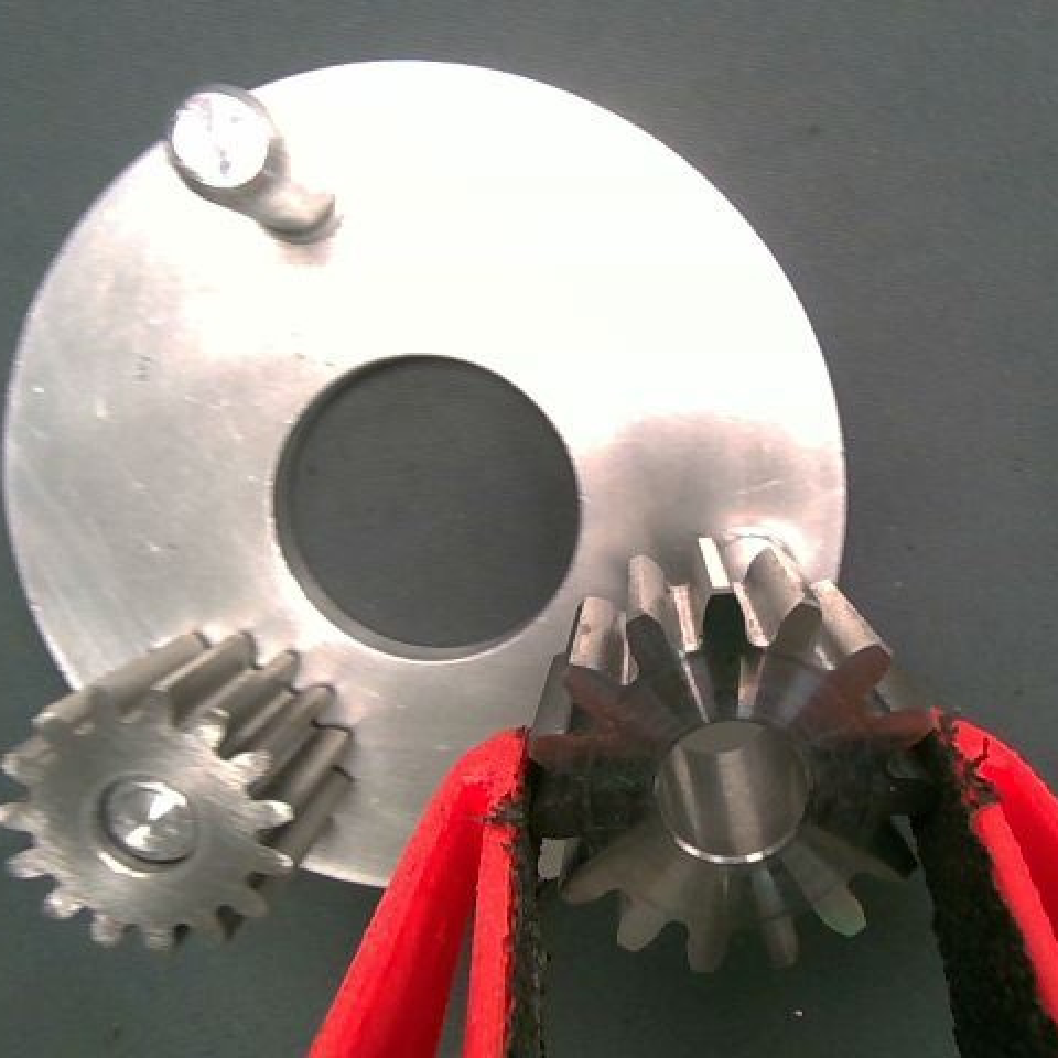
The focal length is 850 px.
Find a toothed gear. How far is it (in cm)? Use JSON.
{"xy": [186, 781], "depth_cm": 12.0}
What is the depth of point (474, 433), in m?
0.145
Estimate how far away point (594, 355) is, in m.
0.138
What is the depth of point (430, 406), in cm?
14.4
